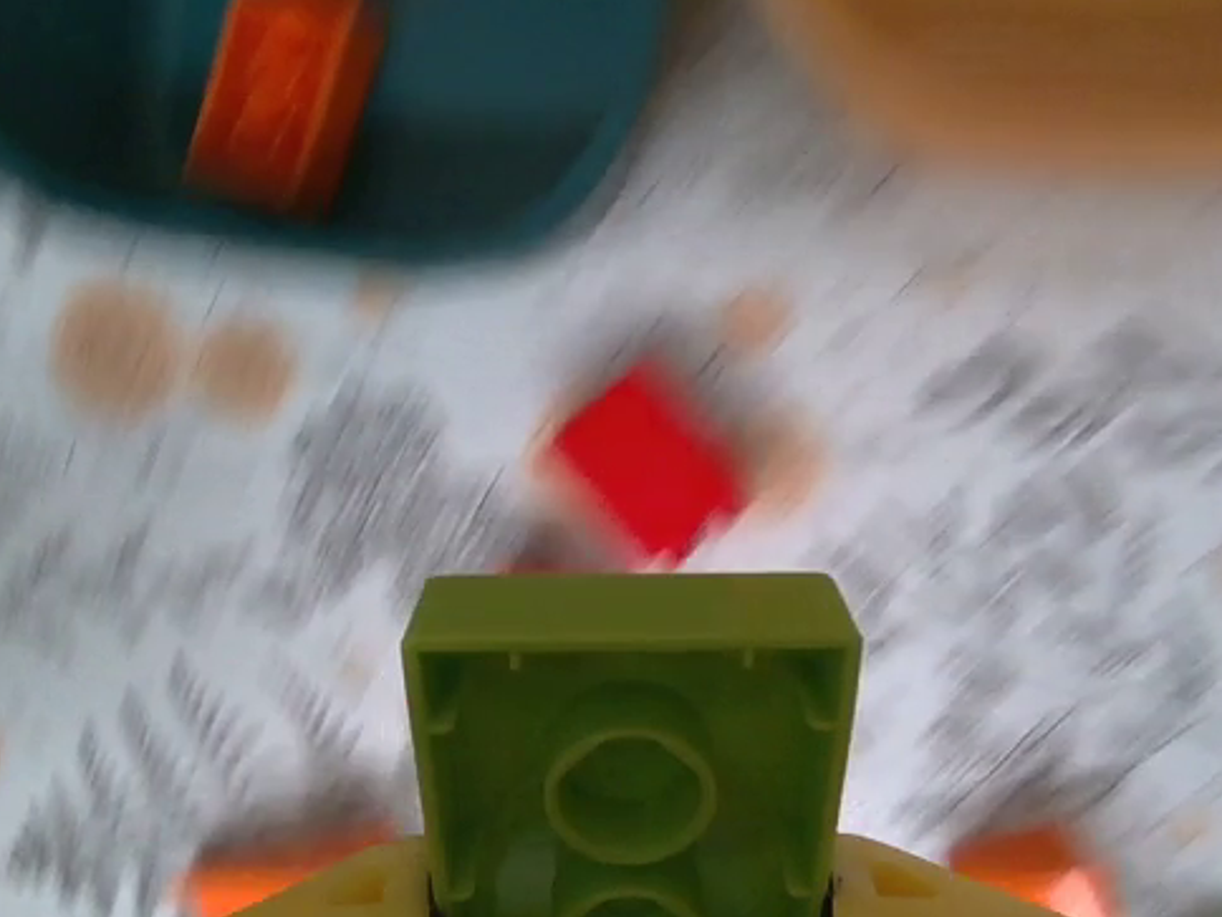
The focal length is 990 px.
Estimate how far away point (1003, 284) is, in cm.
24.4
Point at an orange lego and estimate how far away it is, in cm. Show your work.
Location: (299, 51)
Opposite edges: (216, 70), (362, 110)
Apparent span = sqrt((362 - 216)^2 + (110 - 70)^2) = 151 px
Actual span: about 3.7 cm
Distance = focal length * actual span / apparent span = 990 * 3.7 / 151 = 24.3 cm
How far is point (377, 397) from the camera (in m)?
0.271
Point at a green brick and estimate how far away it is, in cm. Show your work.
Location: (632, 738)
Opposite edges: (430, 848), (831, 848)
Apparent span = 831 - 430 = 401 px
Actual span: about 3.2 cm
Distance = focal length * actual span / apparent span = 990 * 3.2 / 401 = 7.9 cm
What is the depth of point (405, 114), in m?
0.261
